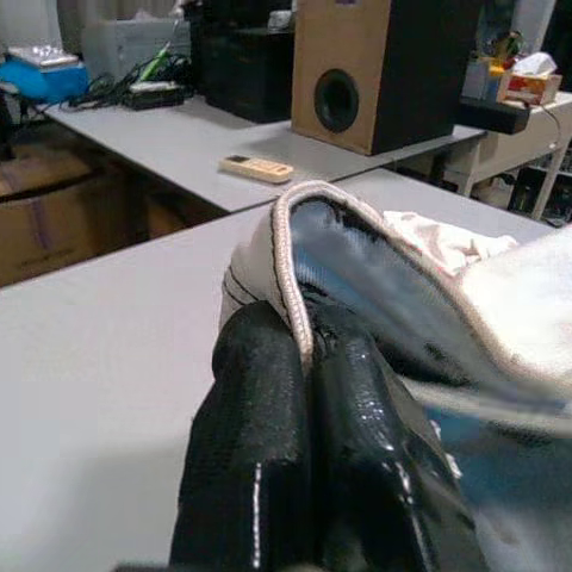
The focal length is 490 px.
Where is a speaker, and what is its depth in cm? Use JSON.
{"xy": [381, 64], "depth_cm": 77.8}
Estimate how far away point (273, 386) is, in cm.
6.3
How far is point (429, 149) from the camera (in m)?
0.90
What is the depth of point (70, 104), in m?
1.12
